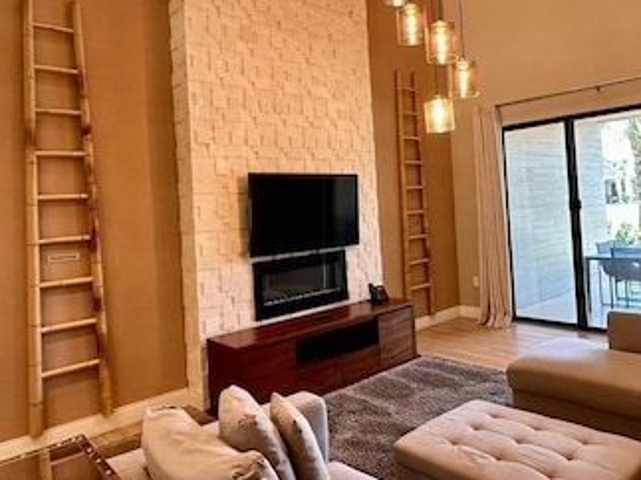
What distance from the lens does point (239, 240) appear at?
166 inches

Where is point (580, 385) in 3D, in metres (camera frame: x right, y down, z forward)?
(1.44, 0.79, 2.84)

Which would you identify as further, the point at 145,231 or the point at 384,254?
the point at 384,254

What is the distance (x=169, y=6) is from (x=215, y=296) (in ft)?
7.30

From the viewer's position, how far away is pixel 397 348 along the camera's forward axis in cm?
465

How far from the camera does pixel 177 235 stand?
13.6ft

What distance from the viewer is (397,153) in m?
5.64

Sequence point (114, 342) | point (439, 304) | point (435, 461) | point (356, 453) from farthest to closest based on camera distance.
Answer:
point (439, 304)
point (114, 342)
point (356, 453)
point (435, 461)

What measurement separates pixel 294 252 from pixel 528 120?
2.97 m

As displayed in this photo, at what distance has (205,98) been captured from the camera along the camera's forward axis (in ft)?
13.1

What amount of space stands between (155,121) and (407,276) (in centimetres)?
302

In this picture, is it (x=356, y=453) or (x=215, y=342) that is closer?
(x=356, y=453)

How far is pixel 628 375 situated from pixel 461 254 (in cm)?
350

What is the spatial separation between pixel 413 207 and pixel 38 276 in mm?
3659

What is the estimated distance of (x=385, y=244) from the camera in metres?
5.59

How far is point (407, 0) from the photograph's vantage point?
261 centimetres

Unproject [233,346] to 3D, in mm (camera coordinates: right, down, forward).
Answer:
(-579, 714, 3844)

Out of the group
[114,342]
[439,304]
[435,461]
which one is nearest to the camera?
[435,461]

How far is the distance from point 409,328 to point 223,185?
6.75 feet

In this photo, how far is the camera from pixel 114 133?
3820 millimetres

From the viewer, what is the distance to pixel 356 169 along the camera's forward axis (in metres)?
5.02

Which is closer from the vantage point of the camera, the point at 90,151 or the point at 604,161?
the point at 90,151

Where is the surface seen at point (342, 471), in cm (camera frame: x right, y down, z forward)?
(10, 86, 209)
